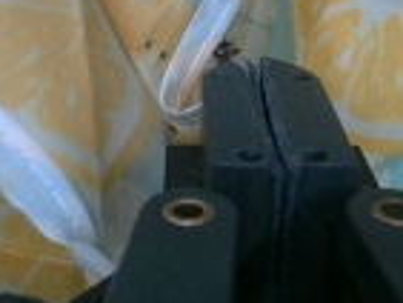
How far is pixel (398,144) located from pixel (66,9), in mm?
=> 67 mm
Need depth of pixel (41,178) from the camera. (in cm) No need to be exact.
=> 9 cm
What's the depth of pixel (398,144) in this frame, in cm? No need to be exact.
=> 12 cm
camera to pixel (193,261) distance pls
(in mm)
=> 66 mm
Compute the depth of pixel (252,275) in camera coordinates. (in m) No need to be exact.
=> 0.08 m
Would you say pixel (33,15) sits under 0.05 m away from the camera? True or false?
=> False
